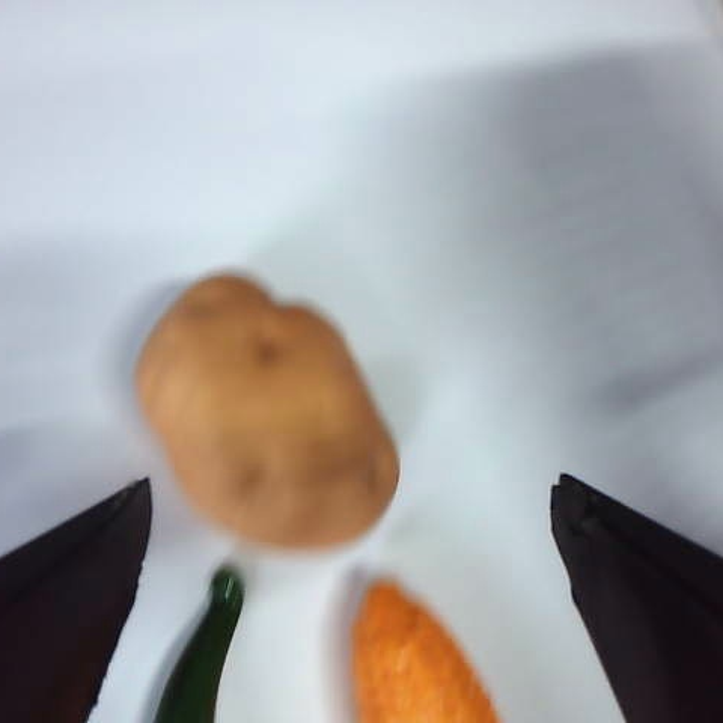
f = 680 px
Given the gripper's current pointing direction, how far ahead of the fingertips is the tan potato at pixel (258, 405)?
around 6.1 centimetres

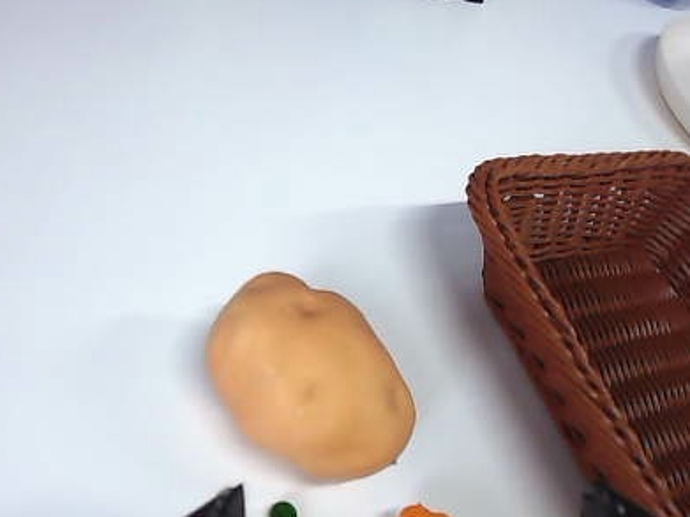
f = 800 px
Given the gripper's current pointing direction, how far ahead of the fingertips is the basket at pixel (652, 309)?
around 32.0 centimetres

